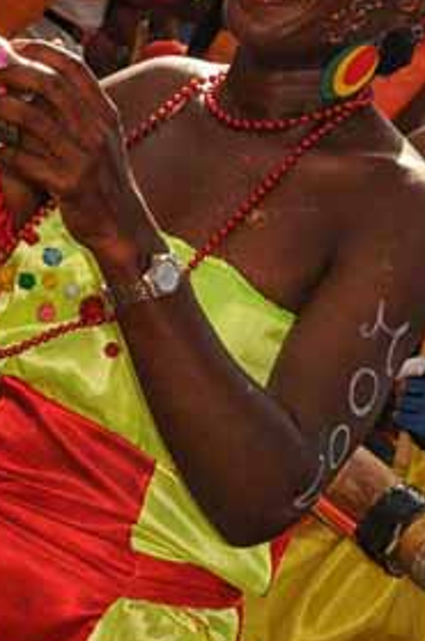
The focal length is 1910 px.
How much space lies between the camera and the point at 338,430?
232cm

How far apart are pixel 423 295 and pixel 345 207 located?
0.15 meters

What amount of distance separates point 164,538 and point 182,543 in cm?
2

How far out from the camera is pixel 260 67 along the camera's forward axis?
2.54 m

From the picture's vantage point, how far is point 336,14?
245 cm

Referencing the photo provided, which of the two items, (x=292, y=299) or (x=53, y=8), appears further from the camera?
(x=53, y=8)

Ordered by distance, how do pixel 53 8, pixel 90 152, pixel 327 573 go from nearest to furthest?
pixel 90 152 → pixel 327 573 → pixel 53 8

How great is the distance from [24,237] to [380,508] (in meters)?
0.80

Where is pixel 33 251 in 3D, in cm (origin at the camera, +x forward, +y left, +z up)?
(251, 23, 9)

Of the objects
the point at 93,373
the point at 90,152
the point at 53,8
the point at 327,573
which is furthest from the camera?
the point at 53,8

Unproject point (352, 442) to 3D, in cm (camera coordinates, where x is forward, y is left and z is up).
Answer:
(236, -17, -15)

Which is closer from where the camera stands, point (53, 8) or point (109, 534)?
point (109, 534)

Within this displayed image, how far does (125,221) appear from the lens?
2.06 meters

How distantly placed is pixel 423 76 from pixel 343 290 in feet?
10.8

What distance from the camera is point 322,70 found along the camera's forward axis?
8.24 ft

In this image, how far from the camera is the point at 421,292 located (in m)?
2.39

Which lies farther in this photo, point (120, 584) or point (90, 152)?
point (120, 584)

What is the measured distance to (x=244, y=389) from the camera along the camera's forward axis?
7.09 ft

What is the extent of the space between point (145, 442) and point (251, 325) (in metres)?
0.20

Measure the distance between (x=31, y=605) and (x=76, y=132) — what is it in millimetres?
687

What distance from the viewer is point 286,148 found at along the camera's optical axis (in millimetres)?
2555

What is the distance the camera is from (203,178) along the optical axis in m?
2.55

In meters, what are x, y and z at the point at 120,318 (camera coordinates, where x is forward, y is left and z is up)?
(2.10, 0.10, 0.00)
